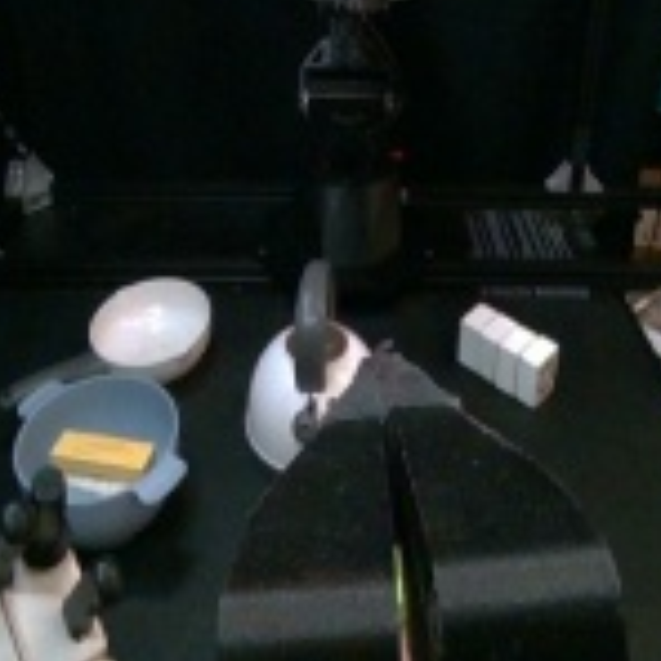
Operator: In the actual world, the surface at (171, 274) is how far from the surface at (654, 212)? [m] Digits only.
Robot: 0.610
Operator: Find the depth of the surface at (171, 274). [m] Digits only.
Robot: 0.764
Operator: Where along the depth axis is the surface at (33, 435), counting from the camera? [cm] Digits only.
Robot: 53.2
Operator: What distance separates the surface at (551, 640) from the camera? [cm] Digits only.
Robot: 7.1
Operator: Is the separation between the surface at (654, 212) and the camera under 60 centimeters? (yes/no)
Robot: no
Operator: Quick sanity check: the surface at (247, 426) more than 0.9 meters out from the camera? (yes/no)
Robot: no
